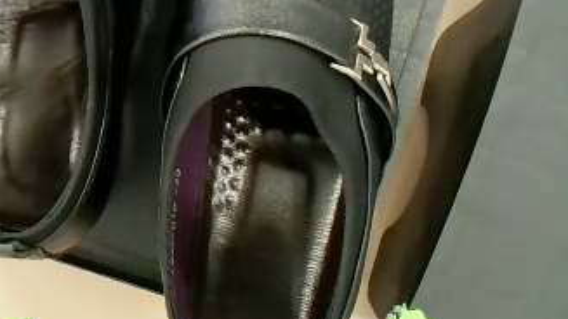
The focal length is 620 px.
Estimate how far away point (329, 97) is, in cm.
18.3
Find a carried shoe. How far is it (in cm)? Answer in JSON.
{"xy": [252, 42], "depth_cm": 17.6}
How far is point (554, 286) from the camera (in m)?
0.289
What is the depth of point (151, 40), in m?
0.249
